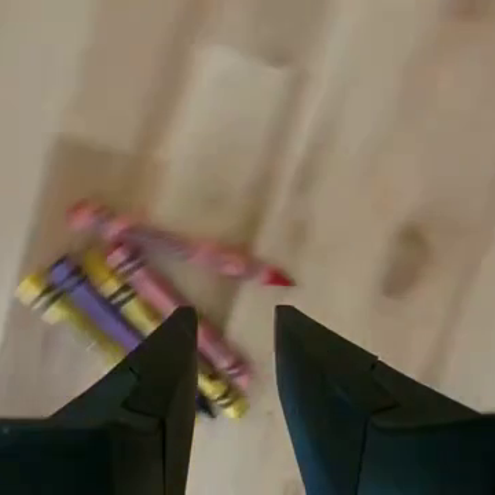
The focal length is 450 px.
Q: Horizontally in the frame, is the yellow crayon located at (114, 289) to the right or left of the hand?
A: left
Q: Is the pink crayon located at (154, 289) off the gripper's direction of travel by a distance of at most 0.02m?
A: no
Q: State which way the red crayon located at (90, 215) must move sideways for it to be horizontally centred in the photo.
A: right
